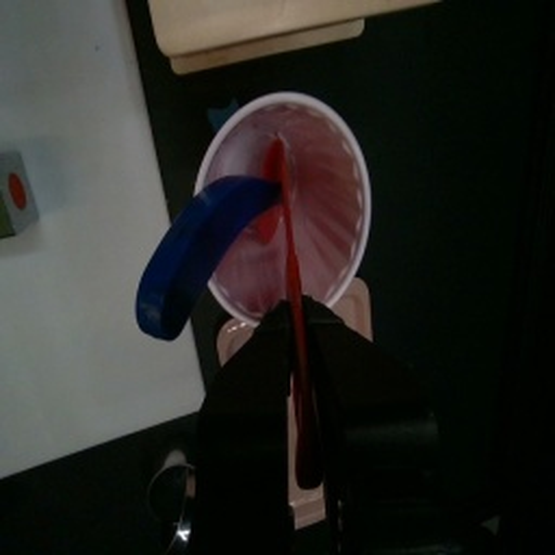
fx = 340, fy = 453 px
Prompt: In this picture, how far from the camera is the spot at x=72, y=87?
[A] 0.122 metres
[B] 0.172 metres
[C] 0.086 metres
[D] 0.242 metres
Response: [D]

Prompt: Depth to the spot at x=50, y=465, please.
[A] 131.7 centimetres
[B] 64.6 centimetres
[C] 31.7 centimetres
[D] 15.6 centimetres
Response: [C]

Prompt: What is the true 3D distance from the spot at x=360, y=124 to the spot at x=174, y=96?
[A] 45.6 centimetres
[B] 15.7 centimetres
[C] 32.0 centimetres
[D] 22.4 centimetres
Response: [B]

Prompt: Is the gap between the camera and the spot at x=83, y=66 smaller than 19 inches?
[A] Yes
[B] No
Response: [A]

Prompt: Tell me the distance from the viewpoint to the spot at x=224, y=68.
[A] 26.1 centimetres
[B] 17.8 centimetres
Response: [A]

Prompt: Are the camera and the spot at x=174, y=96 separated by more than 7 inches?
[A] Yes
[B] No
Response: [A]

